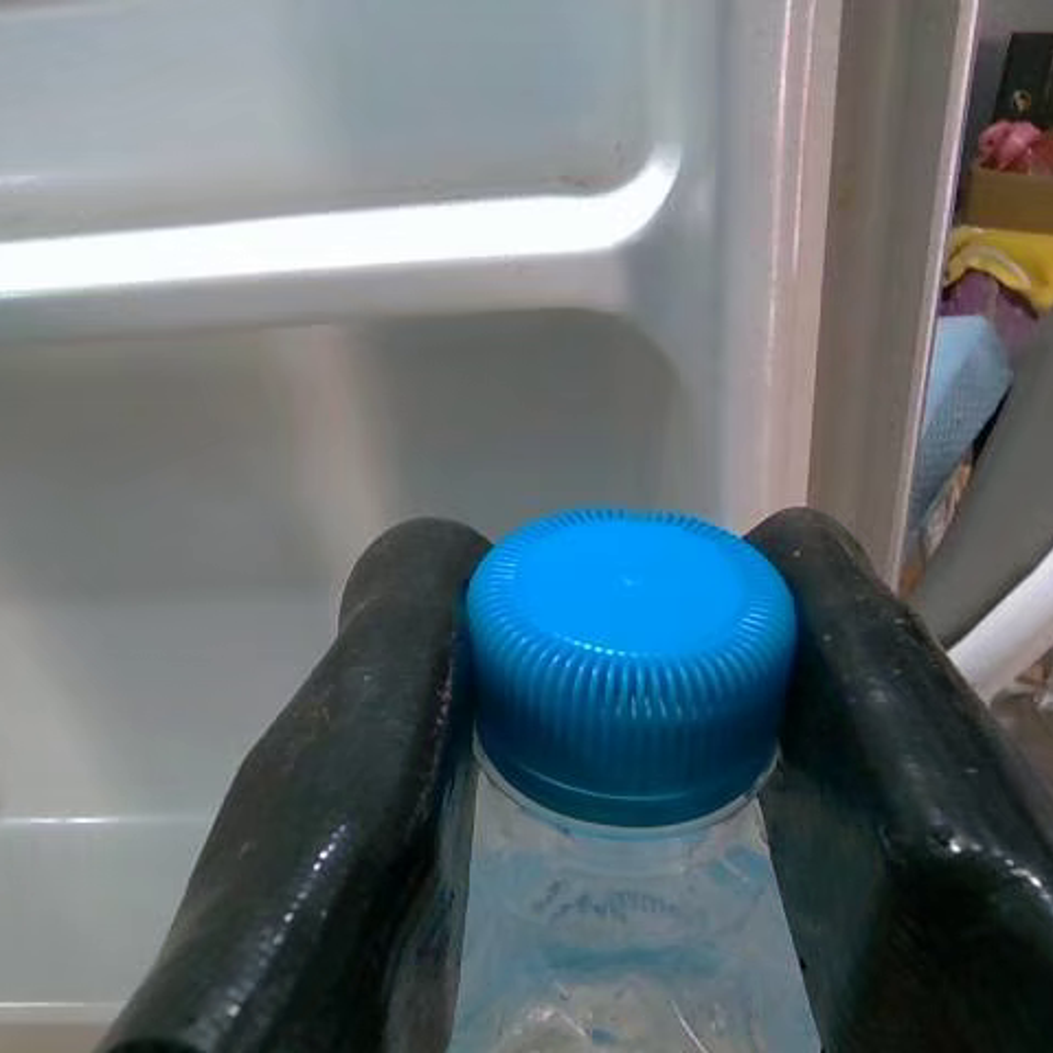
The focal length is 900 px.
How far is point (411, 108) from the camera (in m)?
0.173
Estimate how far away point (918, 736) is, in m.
0.062
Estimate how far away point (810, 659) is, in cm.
7.6
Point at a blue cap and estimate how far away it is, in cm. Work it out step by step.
Position in the image: (635, 635)
Endpoints: (477, 667), (788, 667)
Size in the image = 788 - 477 = 311 px
Actual size ≈ 2.6 cm
Distance = focal length * actual size / size in the image = 900 * 2.6 / 311 = 7.5 cm
